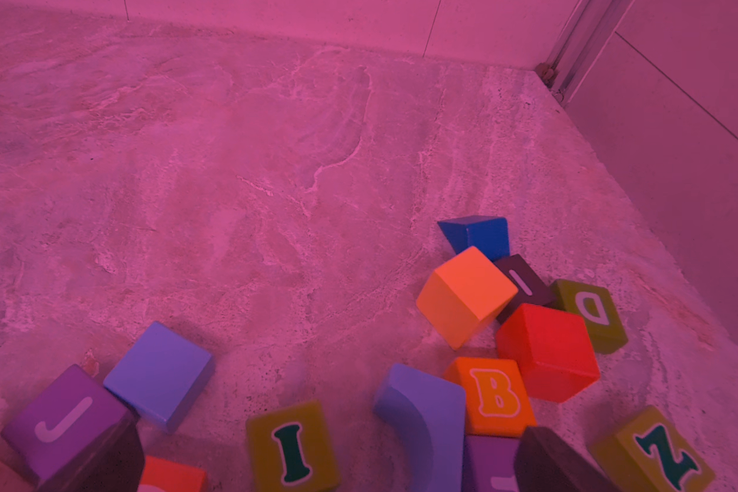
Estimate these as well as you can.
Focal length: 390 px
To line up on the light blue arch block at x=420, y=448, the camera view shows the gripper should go down.
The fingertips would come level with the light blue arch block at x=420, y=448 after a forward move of 3.4 cm.
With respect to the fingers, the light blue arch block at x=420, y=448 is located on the right.
